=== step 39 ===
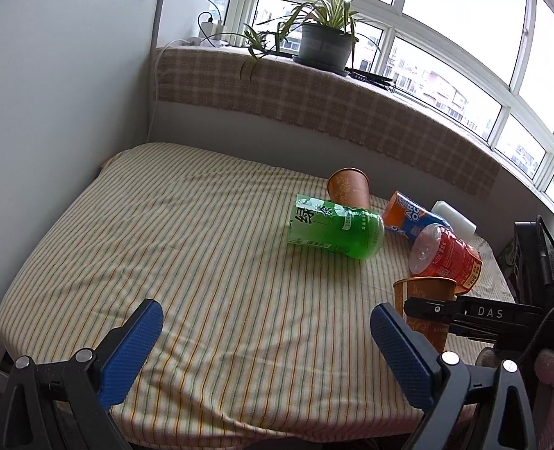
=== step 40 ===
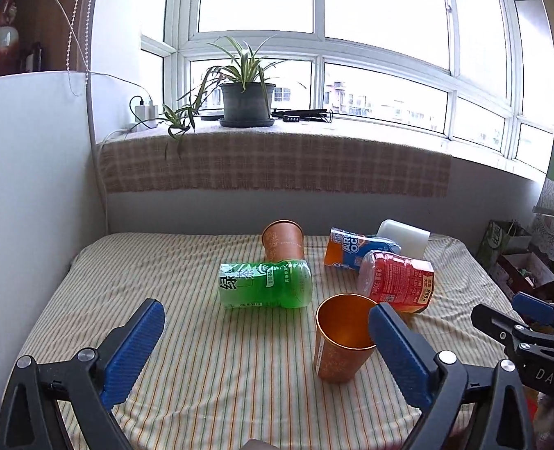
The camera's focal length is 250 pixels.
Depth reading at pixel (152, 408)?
about 18.5 cm

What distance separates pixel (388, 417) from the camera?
about 18.7 cm

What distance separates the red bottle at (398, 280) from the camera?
about 28.8 cm

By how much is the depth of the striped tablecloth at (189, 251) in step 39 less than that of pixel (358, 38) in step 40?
75.6 cm

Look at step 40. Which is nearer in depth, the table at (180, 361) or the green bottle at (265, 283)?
the table

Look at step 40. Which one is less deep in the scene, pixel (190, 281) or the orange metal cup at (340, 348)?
the orange metal cup at (340, 348)

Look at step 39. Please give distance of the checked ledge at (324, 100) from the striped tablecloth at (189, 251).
about 41.0 cm

